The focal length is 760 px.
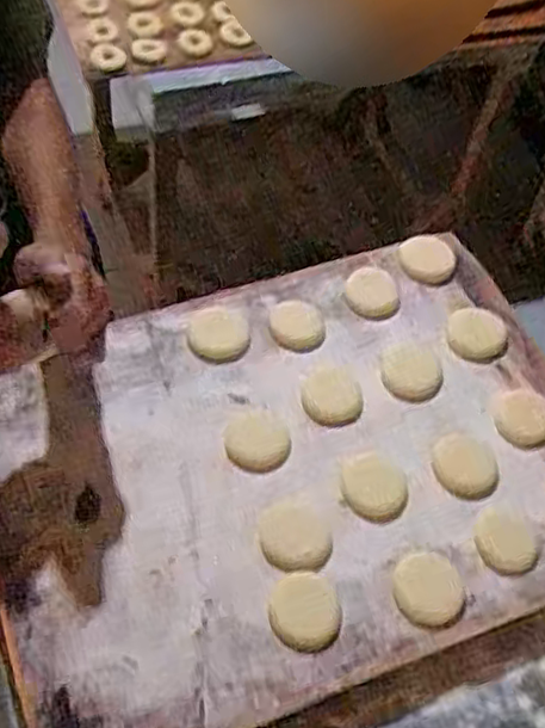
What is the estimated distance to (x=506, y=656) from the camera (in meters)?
0.693

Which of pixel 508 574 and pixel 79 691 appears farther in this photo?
pixel 508 574

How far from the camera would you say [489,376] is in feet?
2.647

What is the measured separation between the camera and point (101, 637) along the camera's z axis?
627 mm

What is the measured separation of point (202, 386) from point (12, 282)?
247 millimetres

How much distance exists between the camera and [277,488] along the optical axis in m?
0.730

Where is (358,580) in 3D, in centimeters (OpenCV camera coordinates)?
(7.8, 19.6, 67.9)

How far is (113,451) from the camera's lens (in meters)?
0.732

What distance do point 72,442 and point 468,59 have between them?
4.387ft

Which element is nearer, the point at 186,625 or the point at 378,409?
the point at 186,625

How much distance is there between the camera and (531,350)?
85.2 cm

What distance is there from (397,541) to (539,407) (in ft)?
0.722

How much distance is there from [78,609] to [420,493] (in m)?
0.339

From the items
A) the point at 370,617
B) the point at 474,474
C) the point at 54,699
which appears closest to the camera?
the point at 54,699

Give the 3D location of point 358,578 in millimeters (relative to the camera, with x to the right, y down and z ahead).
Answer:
(78, 195, 680)

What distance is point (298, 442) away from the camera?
2.499 ft

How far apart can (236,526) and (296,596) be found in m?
0.085

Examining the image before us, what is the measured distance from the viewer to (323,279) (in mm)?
866

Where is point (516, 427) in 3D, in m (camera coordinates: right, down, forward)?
(0.252, 0.067, 0.787)

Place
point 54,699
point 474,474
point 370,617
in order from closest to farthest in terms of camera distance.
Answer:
point 54,699
point 370,617
point 474,474

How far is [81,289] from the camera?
60.1 cm

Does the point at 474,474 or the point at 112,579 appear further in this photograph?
the point at 474,474

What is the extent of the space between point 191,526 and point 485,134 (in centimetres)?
159.4
